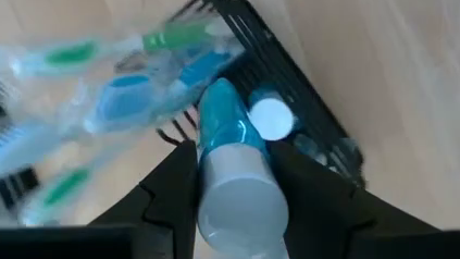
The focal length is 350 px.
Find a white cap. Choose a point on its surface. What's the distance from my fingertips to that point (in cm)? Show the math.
Where the fingertips would meet: at (235, 154), depth ≈ 11.0 cm
White cap: at (241, 213), depth ≈ 8.1 cm
Ahead = object depth − fingertip depth = 8.1 − 11.0 = -2.9 cm
Right of the fingertips ≈ -0.1 cm
Down from the fingertips ≈ 0.9 cm
Distance = √(ahead² + right² + down²) = √((-2.9)² + (-0.1)² + 0.9²) = 3.0 cm
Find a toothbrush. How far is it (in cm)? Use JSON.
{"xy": [65, 58], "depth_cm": 12.2}
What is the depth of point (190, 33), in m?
0.192
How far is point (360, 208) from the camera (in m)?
0.065
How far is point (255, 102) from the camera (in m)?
0.186
